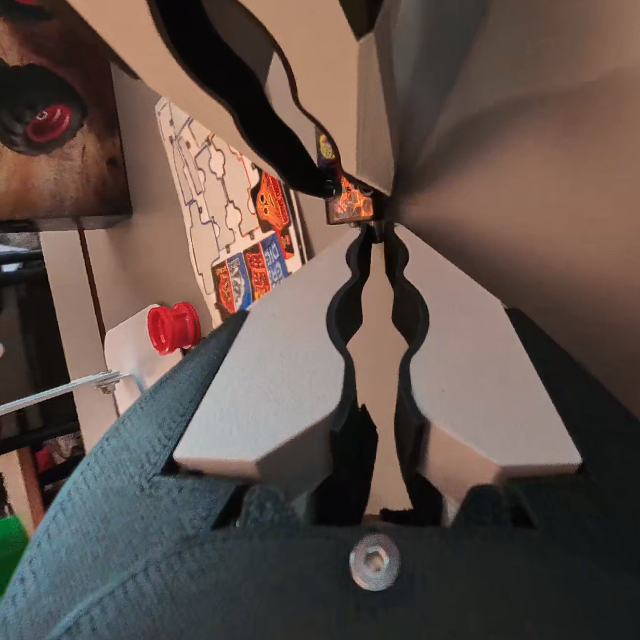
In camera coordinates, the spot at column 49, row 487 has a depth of 75.2 inches.
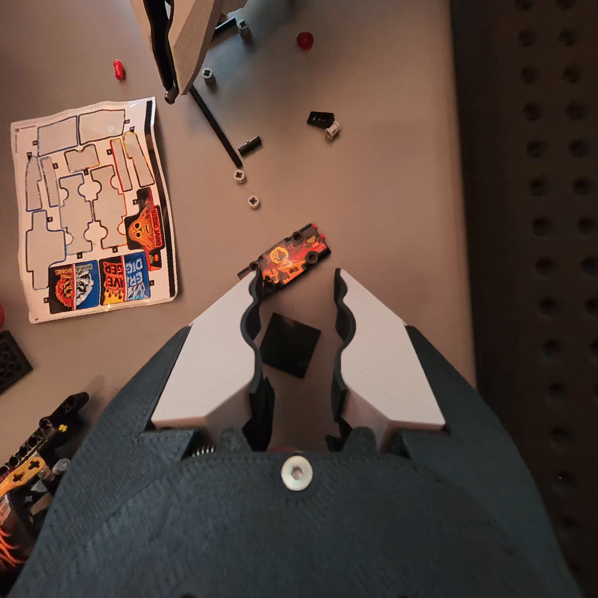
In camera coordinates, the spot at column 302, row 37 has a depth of 6.5 inches.
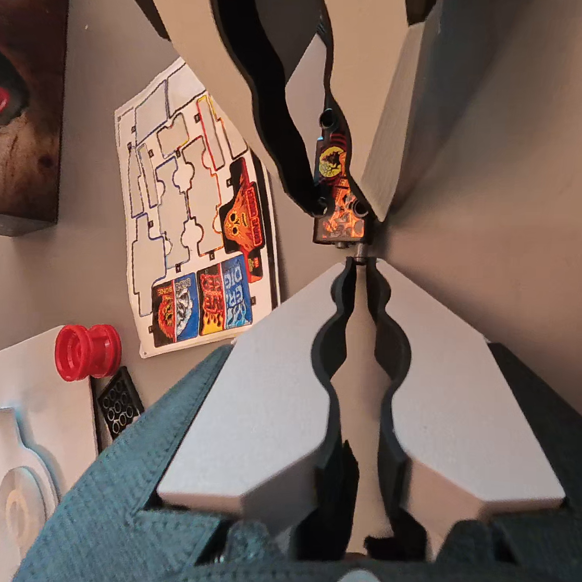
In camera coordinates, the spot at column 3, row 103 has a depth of 11.2 inches.
